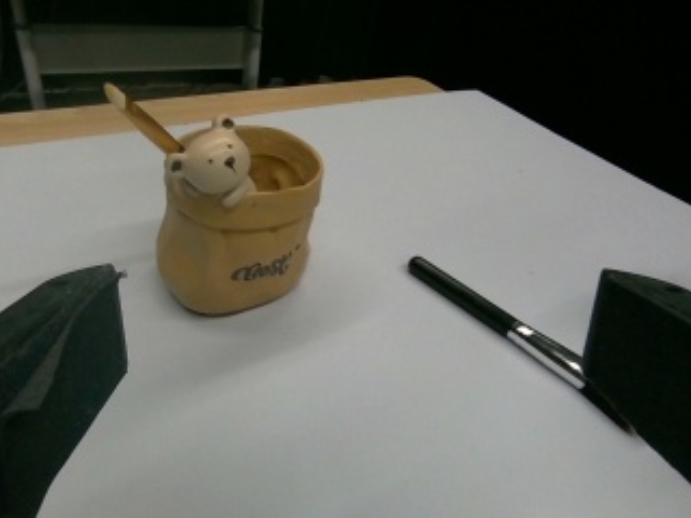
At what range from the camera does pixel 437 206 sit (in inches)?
15.02

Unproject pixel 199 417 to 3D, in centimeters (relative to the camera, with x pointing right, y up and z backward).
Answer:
(-6.4, -7.0, -20.2)

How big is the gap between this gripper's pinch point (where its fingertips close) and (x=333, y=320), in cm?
15.3

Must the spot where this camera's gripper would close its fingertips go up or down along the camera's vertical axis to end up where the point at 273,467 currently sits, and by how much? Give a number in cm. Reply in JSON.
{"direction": "down", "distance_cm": 7.9}

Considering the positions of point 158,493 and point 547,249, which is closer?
point 158,493

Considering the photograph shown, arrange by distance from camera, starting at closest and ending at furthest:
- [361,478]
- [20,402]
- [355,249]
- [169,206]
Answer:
[20,402] → [361,478] → [169,206] → [355,249]

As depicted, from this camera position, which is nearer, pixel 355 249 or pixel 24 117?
pixel 355 249

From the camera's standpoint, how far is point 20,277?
0.779 feet

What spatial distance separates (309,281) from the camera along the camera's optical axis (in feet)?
0.933

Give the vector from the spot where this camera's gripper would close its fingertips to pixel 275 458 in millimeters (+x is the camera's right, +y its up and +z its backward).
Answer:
(-30, -77, -82)

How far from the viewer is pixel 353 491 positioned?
0.635 feet

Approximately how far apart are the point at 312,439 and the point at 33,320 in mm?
163

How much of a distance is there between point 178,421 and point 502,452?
0.149m

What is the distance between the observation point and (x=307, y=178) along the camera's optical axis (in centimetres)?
24.8

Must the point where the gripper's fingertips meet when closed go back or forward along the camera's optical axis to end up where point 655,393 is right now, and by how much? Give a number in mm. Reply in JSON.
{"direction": "back", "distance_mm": 35}

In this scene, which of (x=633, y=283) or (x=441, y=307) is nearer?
(x=633, y=283)

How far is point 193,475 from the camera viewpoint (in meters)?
0.183

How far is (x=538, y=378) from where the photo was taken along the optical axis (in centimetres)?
26.5

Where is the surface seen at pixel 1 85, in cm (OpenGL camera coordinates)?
(-123.6, 62.6, -157.8)

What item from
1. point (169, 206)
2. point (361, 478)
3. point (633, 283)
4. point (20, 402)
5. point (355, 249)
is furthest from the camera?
point (355, 249)

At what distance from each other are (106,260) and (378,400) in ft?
0.563

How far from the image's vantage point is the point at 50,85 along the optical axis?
1771 millimetres

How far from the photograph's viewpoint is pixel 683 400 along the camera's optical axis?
7.5 cm

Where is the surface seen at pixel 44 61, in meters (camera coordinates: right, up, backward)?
(-0.938, 0.617, -1.381)

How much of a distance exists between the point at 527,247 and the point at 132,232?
0.924 ft

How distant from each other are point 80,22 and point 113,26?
3.74 inches

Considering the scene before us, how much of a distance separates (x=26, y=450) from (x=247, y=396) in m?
0.164
